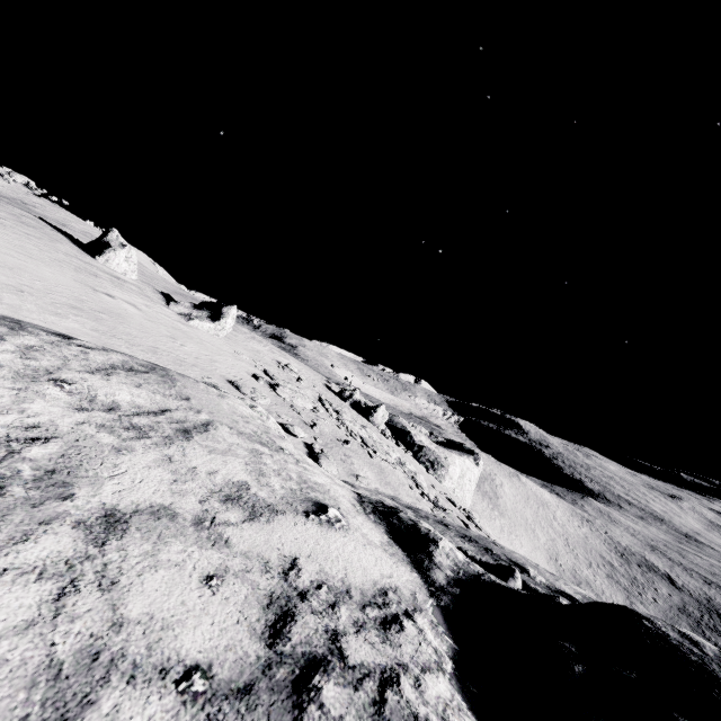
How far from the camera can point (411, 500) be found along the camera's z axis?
20.2 meters

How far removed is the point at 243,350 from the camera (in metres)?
25.8

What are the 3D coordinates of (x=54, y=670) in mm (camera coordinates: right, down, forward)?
(-2491, 2527, 2936)

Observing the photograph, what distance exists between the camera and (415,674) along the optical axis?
4301 millimetres

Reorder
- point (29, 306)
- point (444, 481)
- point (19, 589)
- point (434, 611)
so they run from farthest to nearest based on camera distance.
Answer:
point (444, 481)
point (29, 306)
point (434, 611)
point (19, 589)

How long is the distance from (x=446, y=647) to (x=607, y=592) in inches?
3125

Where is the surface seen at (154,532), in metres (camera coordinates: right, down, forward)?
(-2.64, 2.21, 4.64)

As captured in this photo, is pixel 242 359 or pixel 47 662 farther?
pixel 242 359

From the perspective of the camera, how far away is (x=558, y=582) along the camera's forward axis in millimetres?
12586

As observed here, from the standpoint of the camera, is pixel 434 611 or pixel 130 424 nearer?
pixel 434 611

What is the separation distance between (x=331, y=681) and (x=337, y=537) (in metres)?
2.62

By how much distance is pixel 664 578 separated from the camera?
257 feet

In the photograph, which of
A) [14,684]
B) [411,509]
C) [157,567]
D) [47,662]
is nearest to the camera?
[14,684]

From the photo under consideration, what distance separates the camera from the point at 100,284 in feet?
55.6

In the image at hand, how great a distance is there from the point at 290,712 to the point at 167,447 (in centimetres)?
454

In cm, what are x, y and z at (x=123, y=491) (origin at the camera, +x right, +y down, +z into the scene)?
(-330, 182, 501)

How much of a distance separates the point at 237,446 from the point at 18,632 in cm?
483

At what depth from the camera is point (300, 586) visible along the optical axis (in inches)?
193

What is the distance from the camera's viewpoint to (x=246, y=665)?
3666 mm

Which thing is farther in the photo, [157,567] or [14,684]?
[157,567]

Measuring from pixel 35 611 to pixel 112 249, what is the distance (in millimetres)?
23400

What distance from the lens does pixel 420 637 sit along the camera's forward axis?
4.93m

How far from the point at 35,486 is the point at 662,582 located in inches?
4250
